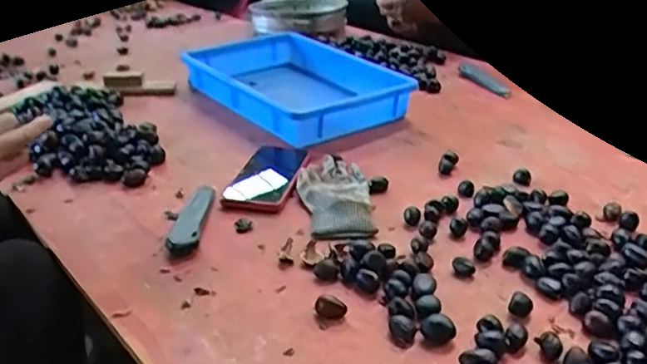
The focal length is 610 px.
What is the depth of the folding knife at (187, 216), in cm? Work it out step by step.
Edges: (210, 186), (174, 255)
True size parallel to the image plane ≈ 9.2 cm
Size in the image = √((210 − 174)² + (255 − 186)²) = 78 px
Distance from the camera = focal length × true size ÷ size in the image = 610 × 9.2 ÷ 78 = 71.9 cm
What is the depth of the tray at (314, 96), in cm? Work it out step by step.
Edges: (189, 50), (382, 124)
True size parallel to the image plane ≈ 35.9 cm
Size in the image = √((382 − 189)² + (124 − 50)²) = 207 px
Distance from the camera = focal length × true size ÷ size in the image = 610 × 35.9 ÷ 207 = 105.8 cm
